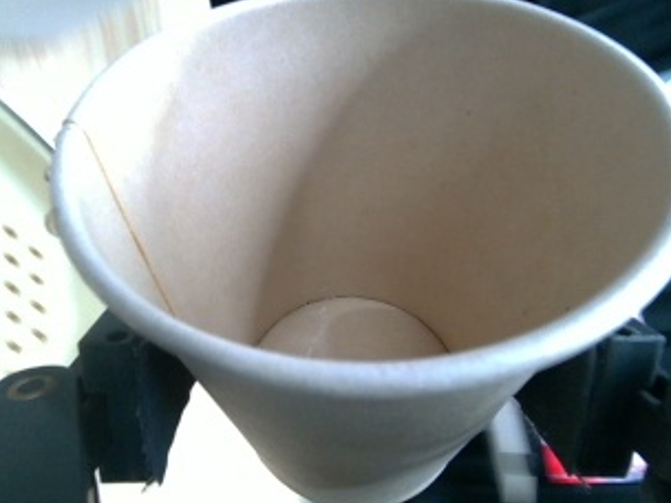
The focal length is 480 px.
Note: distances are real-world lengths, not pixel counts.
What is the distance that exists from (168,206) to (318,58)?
3.9 cm

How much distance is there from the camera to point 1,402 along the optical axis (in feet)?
0.19

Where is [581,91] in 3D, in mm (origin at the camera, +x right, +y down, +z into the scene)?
(37, -24, 74)

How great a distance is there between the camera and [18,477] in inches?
1.91

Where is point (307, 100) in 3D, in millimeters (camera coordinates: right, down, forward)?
(-6, -30, 94)

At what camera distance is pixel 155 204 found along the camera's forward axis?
8.0cm

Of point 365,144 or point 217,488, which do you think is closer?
point 365,144

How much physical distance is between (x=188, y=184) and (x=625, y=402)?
0.258ft

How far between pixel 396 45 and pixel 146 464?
3.25 inches

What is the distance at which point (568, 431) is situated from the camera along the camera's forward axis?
0.256ft

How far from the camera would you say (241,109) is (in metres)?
0.09

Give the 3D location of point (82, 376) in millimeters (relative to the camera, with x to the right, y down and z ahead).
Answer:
(-36, 18, 66)

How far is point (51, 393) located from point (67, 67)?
0.37 meters

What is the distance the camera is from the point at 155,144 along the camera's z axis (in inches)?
3.04

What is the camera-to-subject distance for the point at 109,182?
6.7cm

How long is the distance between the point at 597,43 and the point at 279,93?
52 millimetres

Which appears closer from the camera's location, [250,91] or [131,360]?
[131,360]

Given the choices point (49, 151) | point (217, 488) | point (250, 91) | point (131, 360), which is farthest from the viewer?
point (217, 488)

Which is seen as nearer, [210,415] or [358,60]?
[358,60]

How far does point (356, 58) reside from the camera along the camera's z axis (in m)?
0.09

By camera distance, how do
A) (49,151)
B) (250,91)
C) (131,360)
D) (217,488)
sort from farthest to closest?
(217,488)
(49,151)
(250,91)
(131,360)

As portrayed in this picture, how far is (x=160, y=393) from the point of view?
7.4 centimetres
